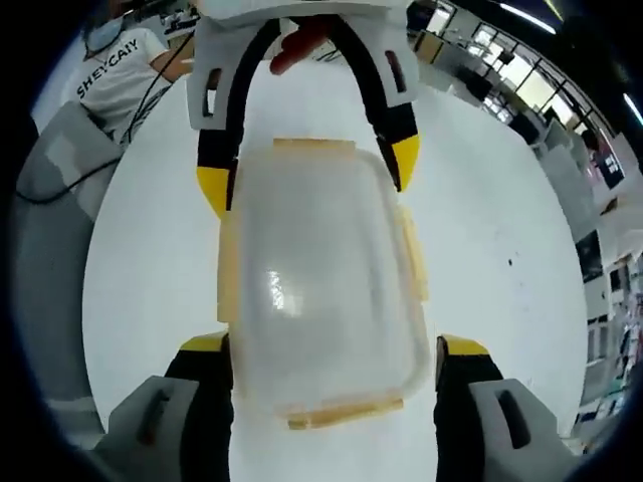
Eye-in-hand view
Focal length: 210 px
I'd like to know the distance between the yellow latches seen at (413, 252) and the spot at pixel (300, 80). Answer in mm. Number only.
356

What depth does the camera see the yellow latches seen at (413, 252) at? Answer in mm. Number only.
207

How much more depth does the spot at pixel (361, 98) have than the spot at pixel (244, 410)? Answer in mm. Number only.
183

which one closer to camera, the spot at pixel (153, 318) or the spot at pixel (422, 117)?
spot at pixel (153, 318)

Determine whether the spot at pixel (500, 243) is positioned farther from the camera than the spot at pixel (187, 211).
Yes.

Tell me the distance from the viewpoint to the spot at pixel (300, 80). Answer in mm. Number only.
308

What's the spatial distance between the spot at pixel (422, 117) and the spot at pixel (244, 410)? Answer in mm. Number only.
493

